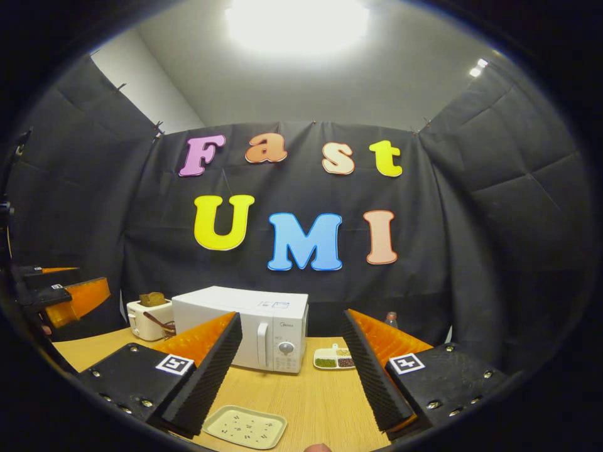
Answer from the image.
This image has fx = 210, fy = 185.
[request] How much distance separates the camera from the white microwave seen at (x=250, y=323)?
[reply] 17.5 in.
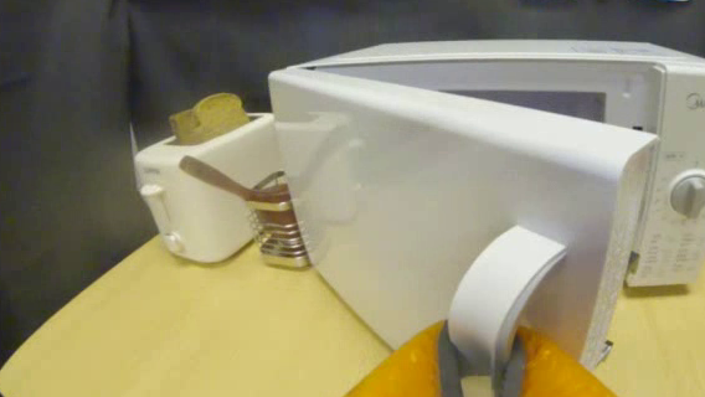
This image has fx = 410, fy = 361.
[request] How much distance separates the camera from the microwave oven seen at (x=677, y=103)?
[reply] 9.0 in.
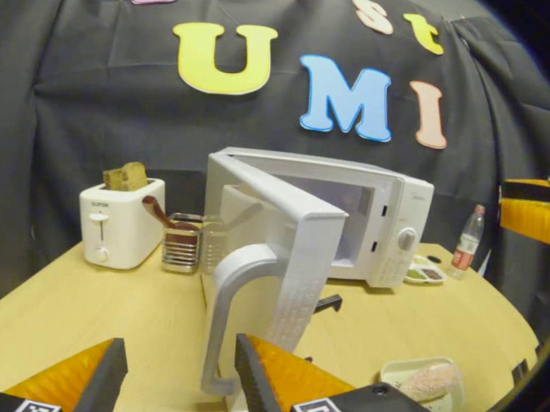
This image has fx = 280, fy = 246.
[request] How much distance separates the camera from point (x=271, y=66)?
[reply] 32.5 in.
